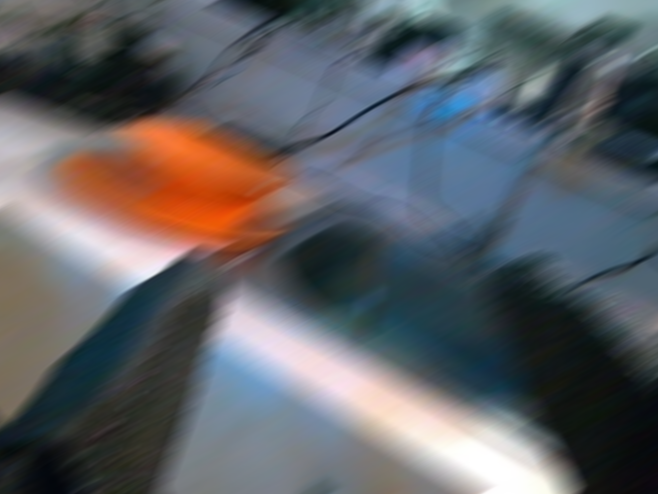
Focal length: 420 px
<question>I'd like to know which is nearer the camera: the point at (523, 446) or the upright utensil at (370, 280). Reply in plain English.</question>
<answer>Between the point at (523, 446) and the upright utensil at (370, 280), the one more in the foreground is the point at (523, 446).</answer>
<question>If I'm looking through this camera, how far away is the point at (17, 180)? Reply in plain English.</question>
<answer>The z-distance from the camera to the point at (17, 180) is 387 mm.</answer>
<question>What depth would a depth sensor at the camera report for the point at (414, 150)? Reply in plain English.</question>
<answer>The distance between the lens and the point at (414, 150) is 747 mm.</answer>
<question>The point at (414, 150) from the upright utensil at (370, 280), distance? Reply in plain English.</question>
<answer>distance from the point at (414, 150) to the upright utensil at (370, 280) is roughly 255 mm</answer>
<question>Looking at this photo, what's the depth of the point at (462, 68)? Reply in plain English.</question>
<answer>Looking through the camera, the point at (462, 68) is about 730 mm away.</answer>
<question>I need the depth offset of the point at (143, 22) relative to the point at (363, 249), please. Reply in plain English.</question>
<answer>The additional distance from the camera to the point at (143, 22), beyond the point at (363, 249), is 161 mm.</answer>
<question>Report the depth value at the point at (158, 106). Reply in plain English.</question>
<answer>The distance from the camera to the point at (158, 106) comes out to 824 mm.</answer>
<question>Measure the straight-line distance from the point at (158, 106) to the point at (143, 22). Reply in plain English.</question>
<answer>The distance from the point at (158, 106) to the point at (143, 22) is 187 mm.</answer>
